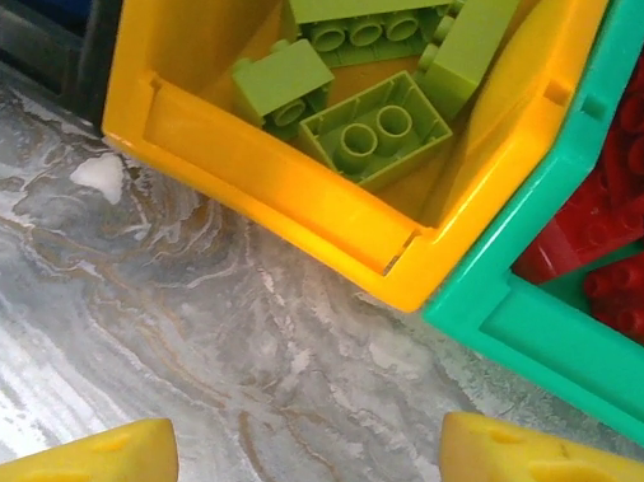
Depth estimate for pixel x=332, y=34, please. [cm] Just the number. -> 19.8
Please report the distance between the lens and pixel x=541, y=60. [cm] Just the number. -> 14.2
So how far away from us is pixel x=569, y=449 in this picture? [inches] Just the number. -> 2.9
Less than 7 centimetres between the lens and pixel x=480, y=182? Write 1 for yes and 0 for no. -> 0
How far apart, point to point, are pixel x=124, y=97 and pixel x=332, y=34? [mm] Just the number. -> 88
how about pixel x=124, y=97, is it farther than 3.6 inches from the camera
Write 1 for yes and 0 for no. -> 1
